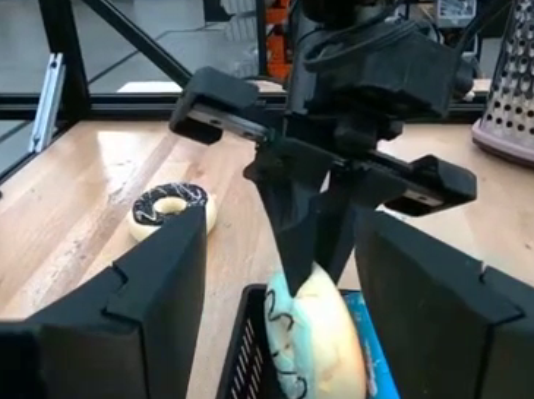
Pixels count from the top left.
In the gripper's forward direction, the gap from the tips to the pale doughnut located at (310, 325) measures 8.1 cm.
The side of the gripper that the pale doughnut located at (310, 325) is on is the right.
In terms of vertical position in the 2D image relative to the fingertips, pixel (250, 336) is further down.
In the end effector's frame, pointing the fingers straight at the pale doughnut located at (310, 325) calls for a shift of 2.6 cm right and 10.1 cm down.
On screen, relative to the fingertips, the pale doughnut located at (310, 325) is lower.
